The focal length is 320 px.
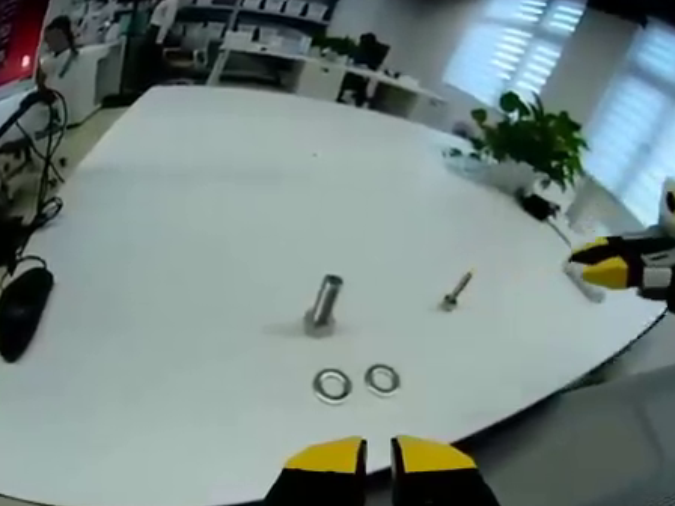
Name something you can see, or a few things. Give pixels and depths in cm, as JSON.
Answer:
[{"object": "upright threaded stud", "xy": [321, 303], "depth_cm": 29.6}, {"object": "smaller bolt", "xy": [452, 295], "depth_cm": 39.2}, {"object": "potted plant", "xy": [531, 140], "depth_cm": 81.7}, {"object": "big white worktop", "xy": [219, 201], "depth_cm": 44.9}]

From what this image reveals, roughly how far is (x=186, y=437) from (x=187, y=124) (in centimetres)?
69.2

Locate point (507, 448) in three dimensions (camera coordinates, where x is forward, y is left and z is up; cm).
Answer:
(26.3, -18.2, -20.9)

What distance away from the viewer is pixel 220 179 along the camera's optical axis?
0.50 m

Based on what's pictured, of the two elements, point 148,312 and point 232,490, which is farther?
point 148,312

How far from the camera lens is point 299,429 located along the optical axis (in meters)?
0.23

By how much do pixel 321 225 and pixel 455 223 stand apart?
0.30 meters

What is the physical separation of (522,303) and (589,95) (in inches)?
121.57

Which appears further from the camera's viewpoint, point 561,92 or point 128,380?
point 561,92

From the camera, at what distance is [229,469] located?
19.1 centimetres

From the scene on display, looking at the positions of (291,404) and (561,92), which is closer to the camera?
(291,404)

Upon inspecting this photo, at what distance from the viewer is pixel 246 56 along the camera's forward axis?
13.948 ft

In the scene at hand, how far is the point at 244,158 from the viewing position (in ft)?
1.89

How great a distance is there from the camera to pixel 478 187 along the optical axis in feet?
2.87

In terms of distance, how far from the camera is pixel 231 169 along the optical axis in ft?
1.75

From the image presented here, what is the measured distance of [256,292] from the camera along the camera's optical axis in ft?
1.10

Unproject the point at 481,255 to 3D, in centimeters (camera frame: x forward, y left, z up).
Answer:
(54.9, -26.4, 0.1)

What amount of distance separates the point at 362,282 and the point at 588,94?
3296 mm
